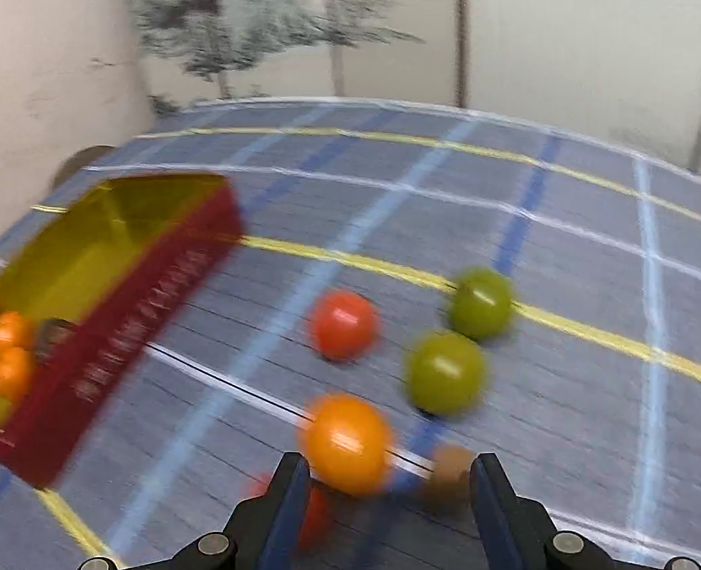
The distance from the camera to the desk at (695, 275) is 23.1cm.
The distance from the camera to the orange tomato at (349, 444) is 14.0cm.
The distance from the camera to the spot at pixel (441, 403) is 16.1cm.
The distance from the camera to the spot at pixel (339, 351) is 19.6cm.
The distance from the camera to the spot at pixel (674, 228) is 27.8cm.
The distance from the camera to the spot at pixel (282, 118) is 54.4cm.
